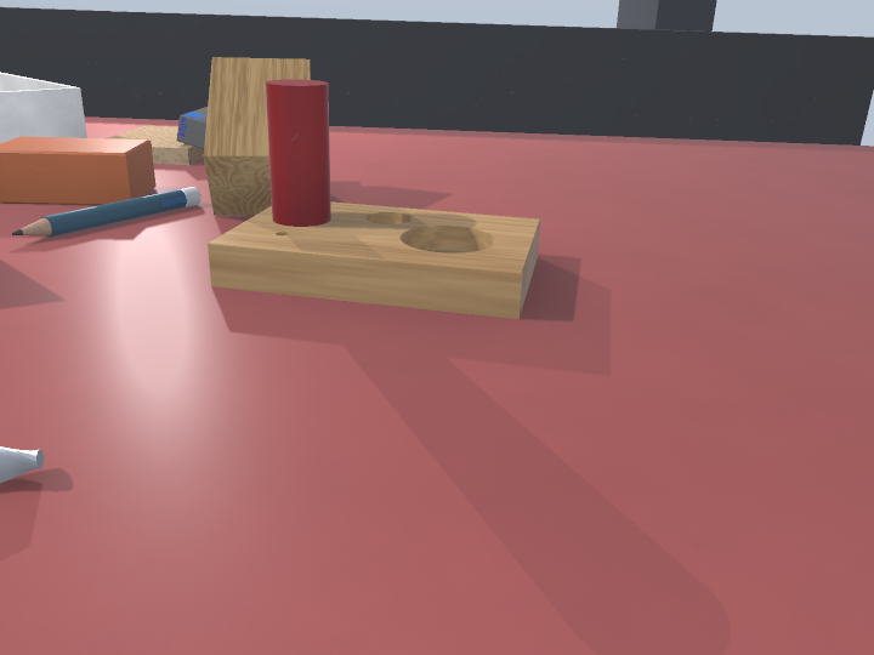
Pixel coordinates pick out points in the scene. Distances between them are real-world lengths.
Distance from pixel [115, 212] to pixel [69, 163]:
6 centimetres
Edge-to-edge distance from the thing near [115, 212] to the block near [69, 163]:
2 centimetres
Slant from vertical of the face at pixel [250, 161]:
29°
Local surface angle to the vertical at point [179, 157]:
0°
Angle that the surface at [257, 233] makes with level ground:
0°
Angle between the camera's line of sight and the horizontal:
23°
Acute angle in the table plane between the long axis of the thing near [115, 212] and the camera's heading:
35°
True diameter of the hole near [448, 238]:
5 centimetres
